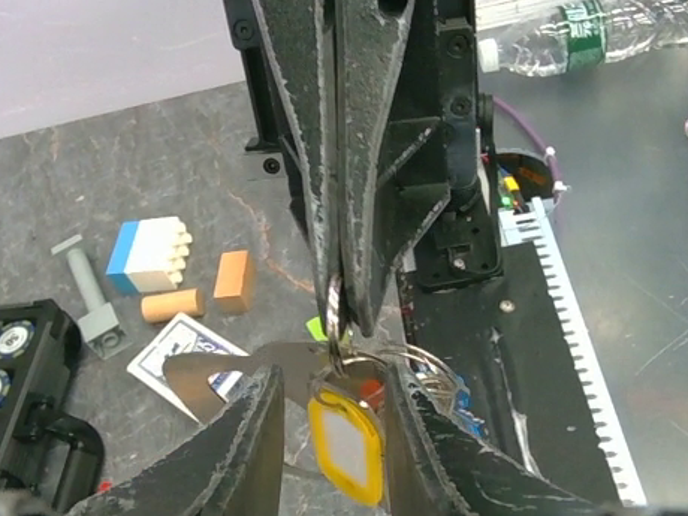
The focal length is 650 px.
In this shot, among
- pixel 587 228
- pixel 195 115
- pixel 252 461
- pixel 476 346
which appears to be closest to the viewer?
pixel 252 461

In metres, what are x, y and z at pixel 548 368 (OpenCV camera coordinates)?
(0.149, 0.081, 0.468)

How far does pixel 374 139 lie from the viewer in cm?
15.5

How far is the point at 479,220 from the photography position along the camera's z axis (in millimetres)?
558

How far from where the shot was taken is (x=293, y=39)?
164 mm

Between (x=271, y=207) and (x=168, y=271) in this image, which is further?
(x=271, y=207)

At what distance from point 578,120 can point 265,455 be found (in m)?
0.595

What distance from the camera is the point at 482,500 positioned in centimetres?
7.3

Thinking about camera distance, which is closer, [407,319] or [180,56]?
[407,319]

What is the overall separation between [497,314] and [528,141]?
0.199 m

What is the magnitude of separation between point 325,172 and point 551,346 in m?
0.372

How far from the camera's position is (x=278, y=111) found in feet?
0.666

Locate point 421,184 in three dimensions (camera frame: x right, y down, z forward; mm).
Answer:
(24, -22, 202)

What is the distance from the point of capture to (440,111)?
19.5 cm

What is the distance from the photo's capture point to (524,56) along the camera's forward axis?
649mm

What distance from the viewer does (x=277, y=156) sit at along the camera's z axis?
0.223 m

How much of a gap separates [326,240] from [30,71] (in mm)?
784

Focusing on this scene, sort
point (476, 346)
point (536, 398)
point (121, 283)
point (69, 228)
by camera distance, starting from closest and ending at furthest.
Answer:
1. point (536, 398)
2. point (476, 346)
3. point (121, 283)
4. point (69, 228)

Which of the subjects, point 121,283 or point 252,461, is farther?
point 121,283

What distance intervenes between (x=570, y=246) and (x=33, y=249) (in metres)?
0.528

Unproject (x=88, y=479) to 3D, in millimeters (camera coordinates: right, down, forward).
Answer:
(-191, 166, 472)

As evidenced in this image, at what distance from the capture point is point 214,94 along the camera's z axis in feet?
2.554
